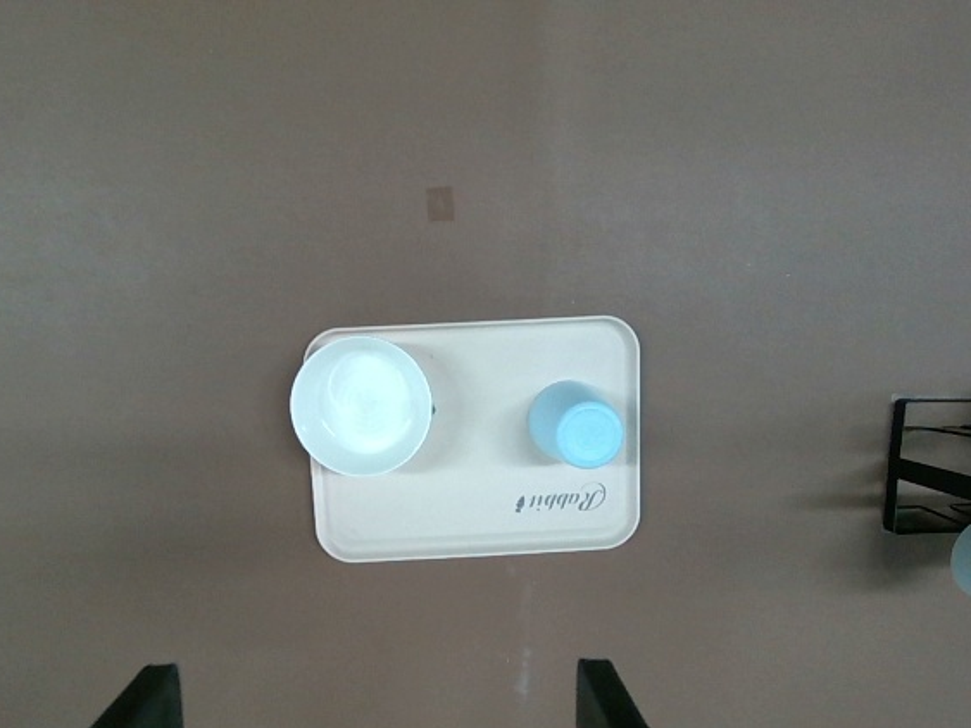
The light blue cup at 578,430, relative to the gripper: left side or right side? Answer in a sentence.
Relative to the gripper, the light blue cup at 578,430 is on the right.
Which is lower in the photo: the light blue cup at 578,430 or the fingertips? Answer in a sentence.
The fingertips are lower in the photo.
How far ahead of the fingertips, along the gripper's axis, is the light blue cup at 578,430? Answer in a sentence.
Measured along the approach axis, the fingertips are short of the light blue cup at 578,430 by 14.9 in.
